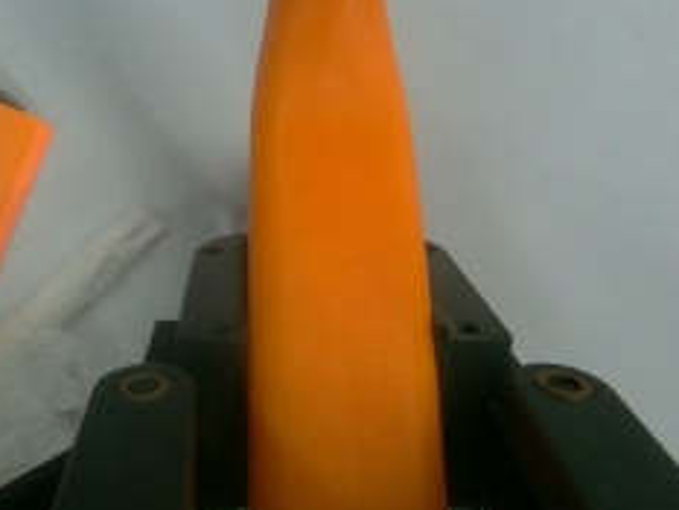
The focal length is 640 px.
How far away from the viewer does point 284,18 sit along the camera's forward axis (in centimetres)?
9.2

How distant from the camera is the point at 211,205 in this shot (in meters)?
0.150

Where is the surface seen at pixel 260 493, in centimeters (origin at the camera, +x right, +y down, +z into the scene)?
(-0.9, 2.8, 7.3)

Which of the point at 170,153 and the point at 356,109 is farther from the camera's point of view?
the point at 170,153

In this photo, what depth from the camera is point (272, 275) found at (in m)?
0.081

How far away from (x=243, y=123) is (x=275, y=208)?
0.266ft

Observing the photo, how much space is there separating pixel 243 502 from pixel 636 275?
13.0 cm

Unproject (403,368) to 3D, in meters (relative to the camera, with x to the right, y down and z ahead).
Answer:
(0.007, 0.014, 0.077)

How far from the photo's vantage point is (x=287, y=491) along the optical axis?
0.236ft

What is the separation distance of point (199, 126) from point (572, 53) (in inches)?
4.26

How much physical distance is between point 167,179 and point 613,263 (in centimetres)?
11.5

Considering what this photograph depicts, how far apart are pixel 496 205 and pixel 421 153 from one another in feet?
0.077

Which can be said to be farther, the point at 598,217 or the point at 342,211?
the point at 598,217

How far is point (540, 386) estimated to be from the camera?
0.247 feet

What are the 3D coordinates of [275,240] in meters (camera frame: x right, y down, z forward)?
(-0.009, -0.002, 0.082)

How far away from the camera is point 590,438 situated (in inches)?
2.61

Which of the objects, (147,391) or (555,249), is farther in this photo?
(555,249)

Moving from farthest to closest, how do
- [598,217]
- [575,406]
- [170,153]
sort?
1. [598,217]
2. [170,153]
3. [575,406]

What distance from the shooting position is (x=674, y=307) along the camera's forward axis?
172 millimetres

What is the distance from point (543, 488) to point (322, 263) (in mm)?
35

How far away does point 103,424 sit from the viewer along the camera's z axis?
0.063 metres

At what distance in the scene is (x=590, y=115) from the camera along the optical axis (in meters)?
0.183

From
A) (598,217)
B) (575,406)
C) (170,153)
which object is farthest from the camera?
(598,217)
